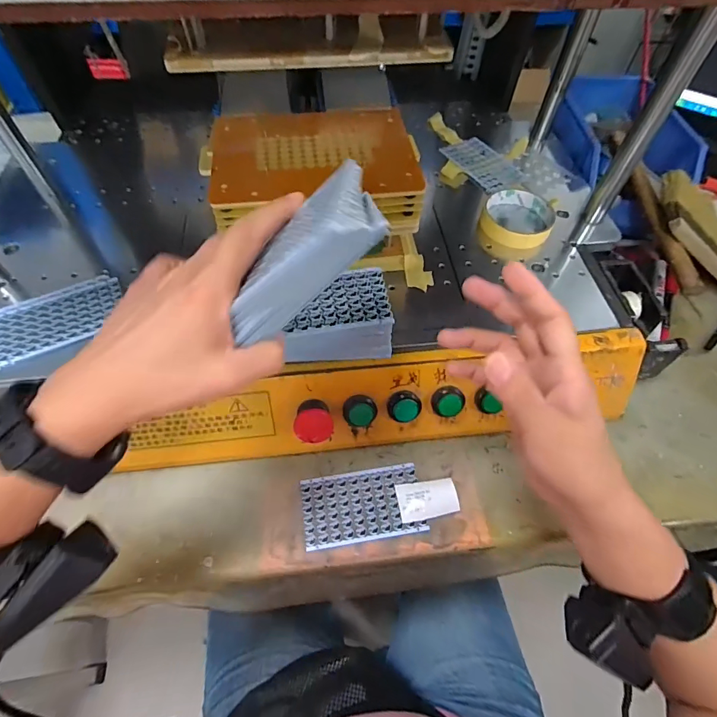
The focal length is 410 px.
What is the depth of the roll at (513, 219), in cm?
48.1
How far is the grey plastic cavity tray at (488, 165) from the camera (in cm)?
55.4
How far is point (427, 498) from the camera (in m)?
0.392
